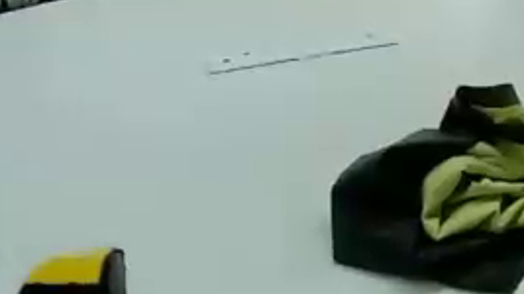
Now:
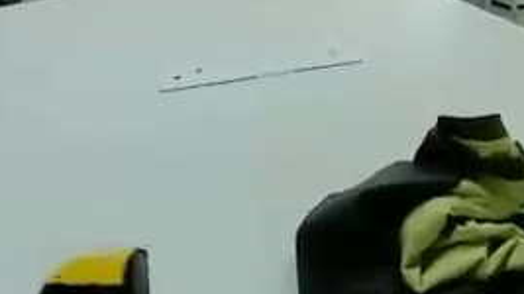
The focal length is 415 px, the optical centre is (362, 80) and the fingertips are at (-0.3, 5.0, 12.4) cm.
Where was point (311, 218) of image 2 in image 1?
[344, 176]
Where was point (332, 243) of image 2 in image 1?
[361, 197]
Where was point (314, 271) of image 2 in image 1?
[346, 222]
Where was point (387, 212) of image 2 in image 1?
[411, 170]
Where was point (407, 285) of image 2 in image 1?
[426, 233]
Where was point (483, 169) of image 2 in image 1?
[499, 134]
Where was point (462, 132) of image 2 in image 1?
[479, 100]
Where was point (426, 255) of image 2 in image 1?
[445, 208]
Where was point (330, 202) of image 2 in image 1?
[361, 162]
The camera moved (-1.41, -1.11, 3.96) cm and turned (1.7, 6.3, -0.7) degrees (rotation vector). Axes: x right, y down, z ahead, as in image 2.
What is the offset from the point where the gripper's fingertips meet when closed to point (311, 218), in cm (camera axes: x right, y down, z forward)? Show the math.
Match in image 1: (344, 176)
Lens distortion: too large to triangulate
Estimated depth ≈ 26.5 cm
Right of the camera ≈ -3.4 cm
Down from the camera ≈ 9.3 cm
Offset = (right, down, depth) − fingertips = (-3.4, 9.3, 26.5) − (-0.3, 5.0, 12.4) = (-3.1, 4.3, 14.1) cm
Between the fingers? no
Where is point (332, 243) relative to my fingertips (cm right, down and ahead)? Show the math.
Match in image 1: (361, 197)
Lens distortion: too large to triangulate
Estimated depth ≈ 25.5 cm
Right of the camera ≈ -2.0 cm
Down from the camera ≈ 10.7 cm
Offset = (right, down, depth) − fingertips = (-2.0, 10.7, 25.5) − (-0.3, 5.0, 12.4) = (-1.7, 5.7, 13.1) cm
Between the fingers? no
